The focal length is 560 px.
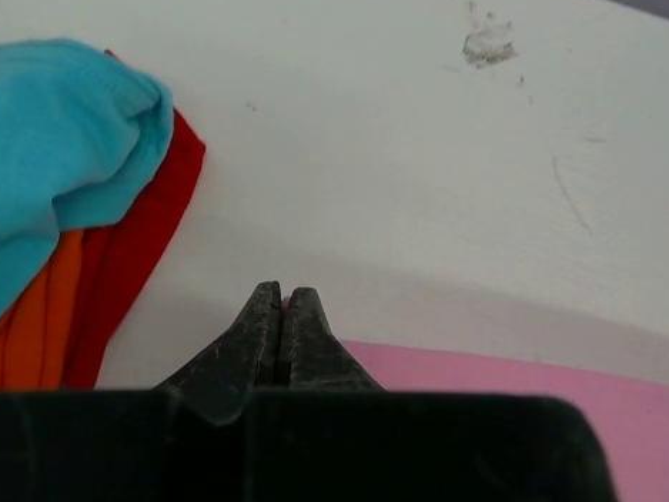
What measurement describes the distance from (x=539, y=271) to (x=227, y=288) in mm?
136

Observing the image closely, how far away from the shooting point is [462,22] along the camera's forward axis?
0.931 ft

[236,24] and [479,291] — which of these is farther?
[236,24]

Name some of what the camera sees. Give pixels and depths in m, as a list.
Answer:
- thin scratch (571, 193): 0.260 m
- grey scuff (488, 39): 0.282 m

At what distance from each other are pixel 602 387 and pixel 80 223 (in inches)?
8.58

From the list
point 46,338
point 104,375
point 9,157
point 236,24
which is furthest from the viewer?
point 236,24

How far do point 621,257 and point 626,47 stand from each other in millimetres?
111

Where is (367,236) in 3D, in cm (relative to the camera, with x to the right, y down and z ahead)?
(1.4, -0.7, 25.0)

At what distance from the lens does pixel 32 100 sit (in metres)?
0.173

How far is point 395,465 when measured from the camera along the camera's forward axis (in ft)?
0.106

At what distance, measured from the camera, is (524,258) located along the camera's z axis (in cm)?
25.0

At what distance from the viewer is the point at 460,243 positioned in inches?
9.88

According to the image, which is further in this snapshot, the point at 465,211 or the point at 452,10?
the point at 452,10

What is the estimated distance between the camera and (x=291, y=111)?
26.6 cm

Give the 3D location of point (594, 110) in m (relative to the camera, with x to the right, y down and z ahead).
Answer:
(0.125, -0.068, 0.272)

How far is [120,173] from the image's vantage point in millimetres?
206

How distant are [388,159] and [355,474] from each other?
0.777ft

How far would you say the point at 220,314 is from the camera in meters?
0.238
